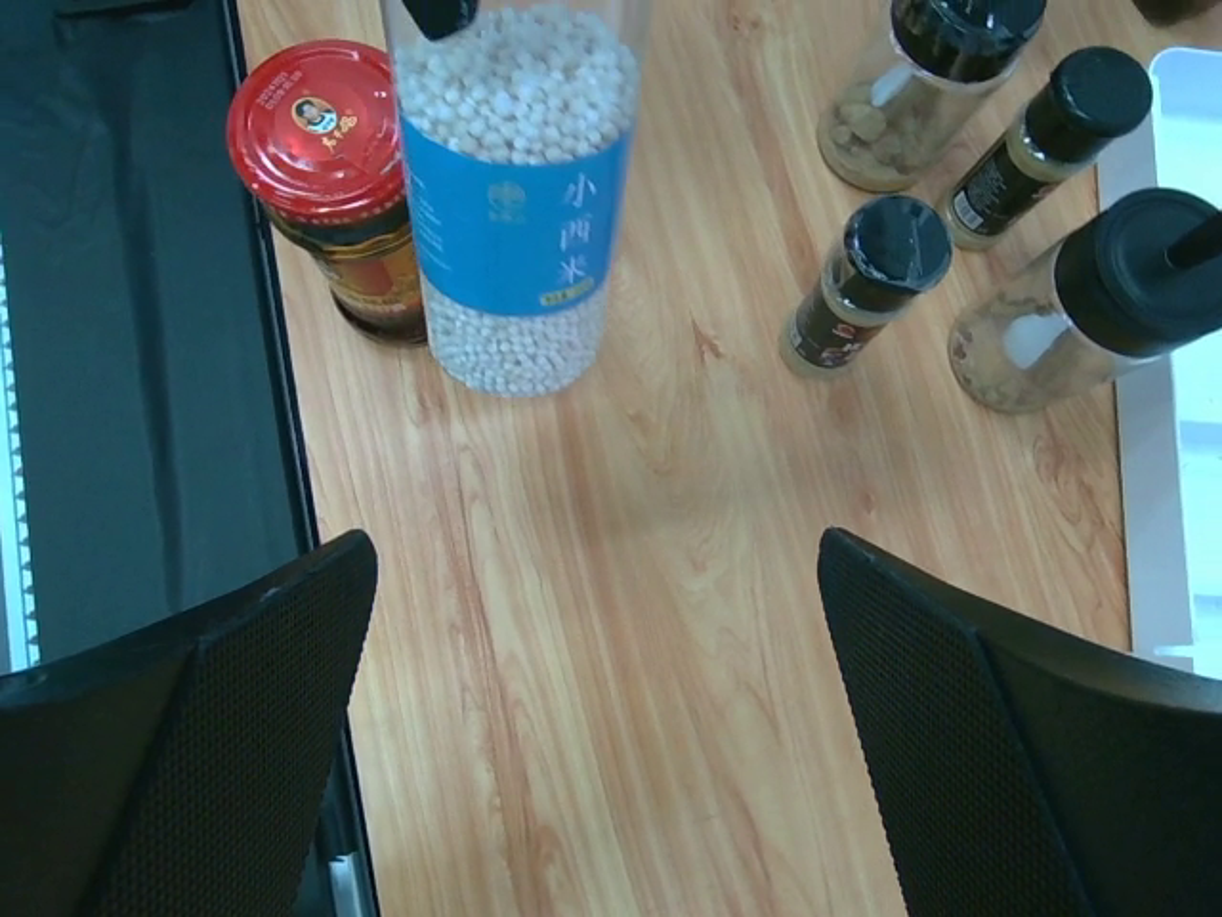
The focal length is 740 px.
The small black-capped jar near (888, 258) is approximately 38 mm in width.
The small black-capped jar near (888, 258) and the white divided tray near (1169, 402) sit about 178 mm from each other.
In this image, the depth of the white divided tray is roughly 340 mm.
